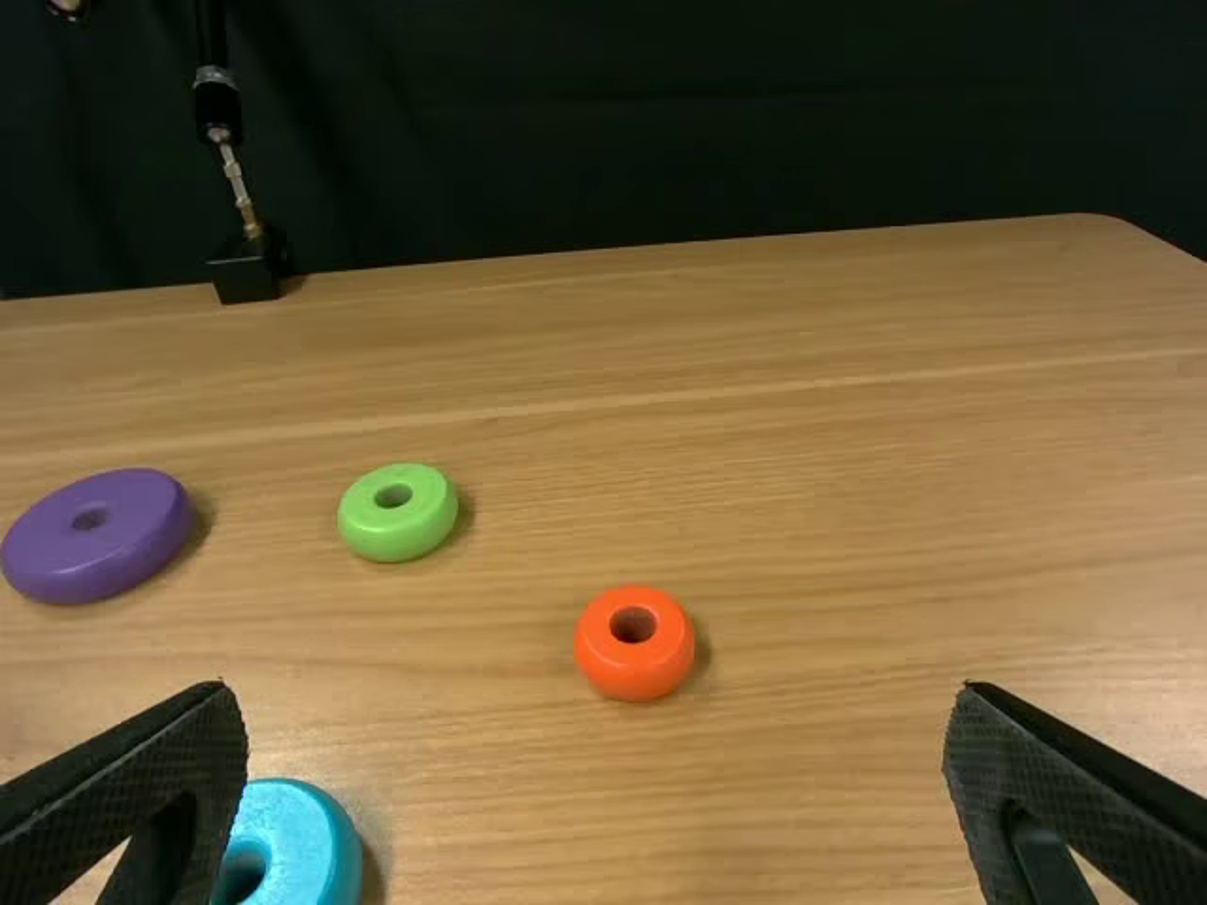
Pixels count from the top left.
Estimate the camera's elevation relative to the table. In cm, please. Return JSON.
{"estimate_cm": 22.7}

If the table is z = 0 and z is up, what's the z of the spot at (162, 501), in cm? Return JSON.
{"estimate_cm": 1.9}

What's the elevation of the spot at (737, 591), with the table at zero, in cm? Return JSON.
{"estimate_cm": 0.0}

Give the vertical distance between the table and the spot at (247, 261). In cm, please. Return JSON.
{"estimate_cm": 3.1}

